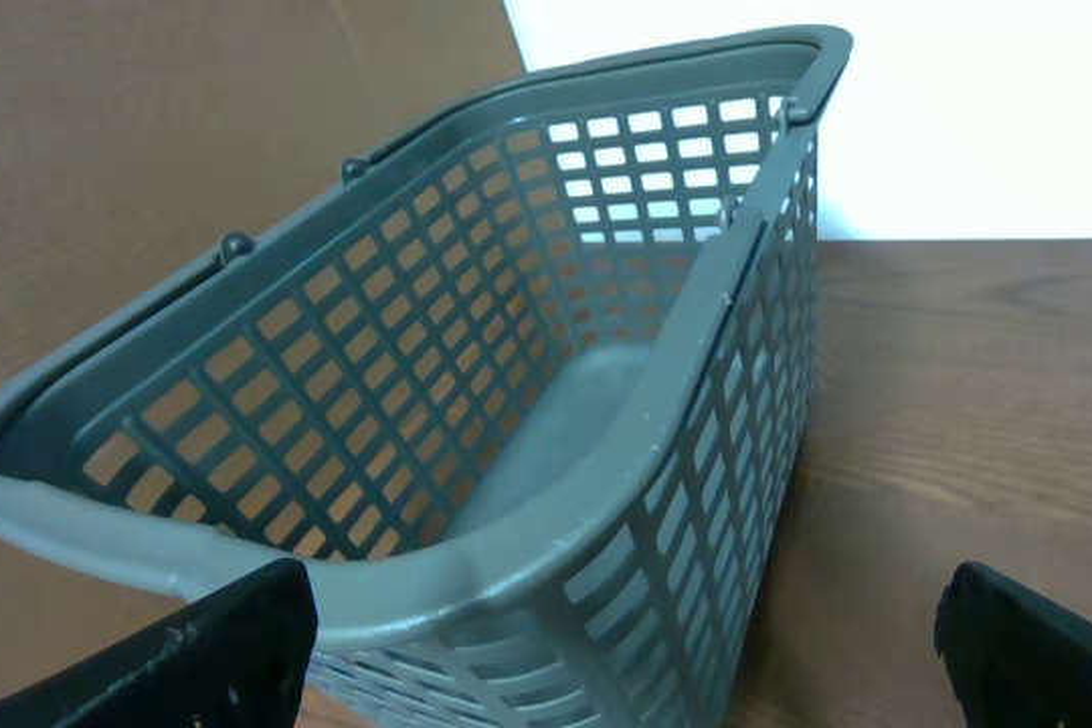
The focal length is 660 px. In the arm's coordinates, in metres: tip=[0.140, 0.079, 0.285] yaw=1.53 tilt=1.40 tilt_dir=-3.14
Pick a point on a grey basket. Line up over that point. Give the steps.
Grey basket: pixel (451, 393)
Spot straight below the gripper: below the image
Offset right in the image ≈ -0.170 m
Offset up in the image ≈ 0.315 m
Image right, in the arm's axes = (cos(yaw), sin(yaw)) = (cos(1.53), sin(1.53)) = (0.041, 0.999)
Image up, in the arm's axes = (-sin(yaw), cos(yaw)) = (-0.999, 0.041)
Move = offset right * image right + offset up * image up = -0.170 * (0.041, 0.999) + 0.315 * (-0.999, 0.041) = (-0.322, -0.157) m
Goal = tip + move = (0.140, 0.079) + (-0.322, -0.157) = (-0.182, -0.078) m
Distance to move = sqrt((-0.322)^2 + (-0.157)^2) = 0.358 m
Lined up to begin with (within 0.02 m)? 0.358 >= 0.02, so no
